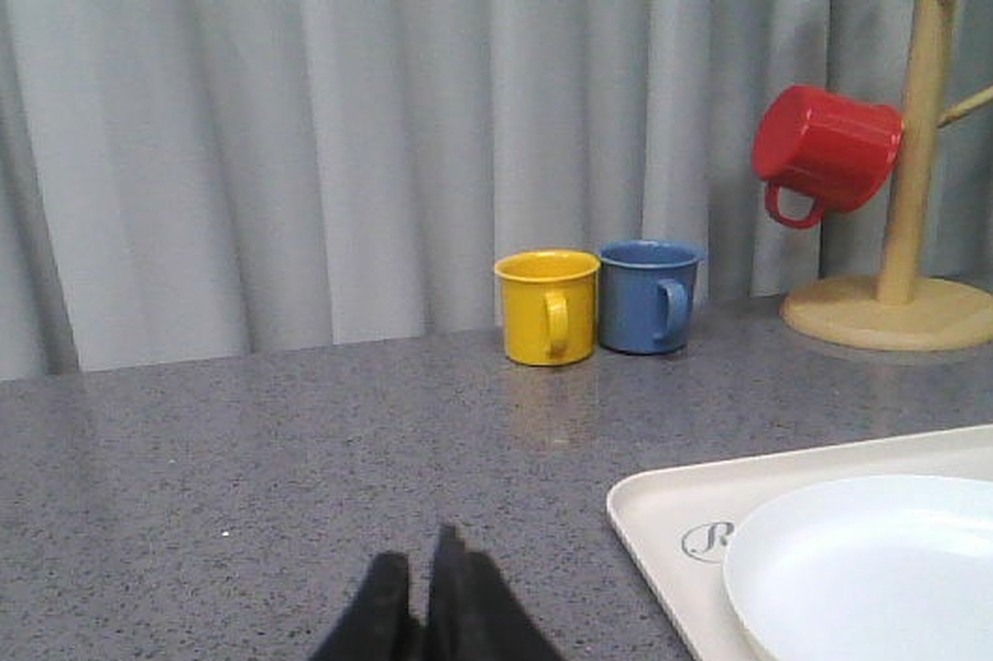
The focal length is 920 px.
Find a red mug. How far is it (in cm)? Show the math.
Location: (829, 145)
Endpoints: (805, 228), (839, 95)
Apparent span = sqrt((839 - 805)^2 + (228 - 95)^2) = 137 px
Physical span ≈ 9.2 cm
Distance = focal length * physical span / apparent span = 920 * 9.2 / 137 = 61.8 cm
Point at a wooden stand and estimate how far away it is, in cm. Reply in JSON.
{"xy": [894, 309], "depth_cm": 69.3}
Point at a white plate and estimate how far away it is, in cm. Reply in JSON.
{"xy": [881, 590], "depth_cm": 39.4}
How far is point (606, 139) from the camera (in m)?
0.731
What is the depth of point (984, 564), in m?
0.405
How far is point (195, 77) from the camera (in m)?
0.661
